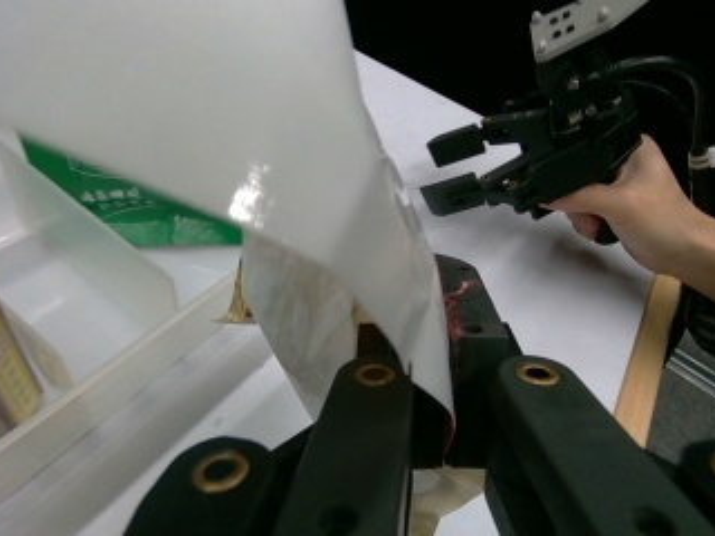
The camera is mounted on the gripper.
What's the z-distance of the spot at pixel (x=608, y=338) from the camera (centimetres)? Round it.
~32 centimetres
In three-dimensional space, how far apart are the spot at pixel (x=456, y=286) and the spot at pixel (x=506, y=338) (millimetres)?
~22 millimetres
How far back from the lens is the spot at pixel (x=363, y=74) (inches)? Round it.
~20 inches
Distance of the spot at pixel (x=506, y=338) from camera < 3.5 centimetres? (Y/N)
N
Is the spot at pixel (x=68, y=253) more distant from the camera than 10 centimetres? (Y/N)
Y
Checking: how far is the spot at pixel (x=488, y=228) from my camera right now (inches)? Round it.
~15 inches
